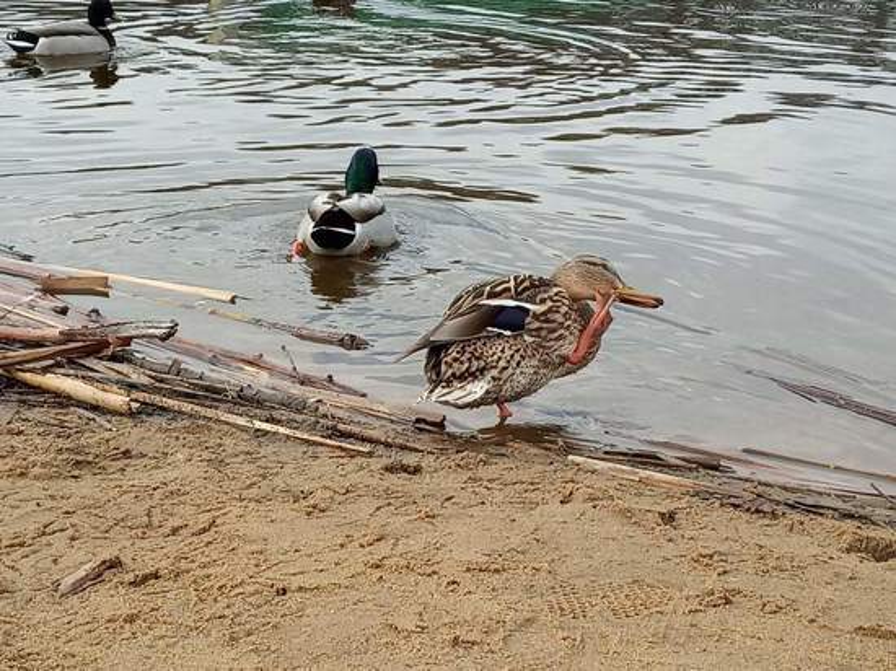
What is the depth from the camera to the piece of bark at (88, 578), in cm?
373.4
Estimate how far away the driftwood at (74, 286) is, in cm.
676.2
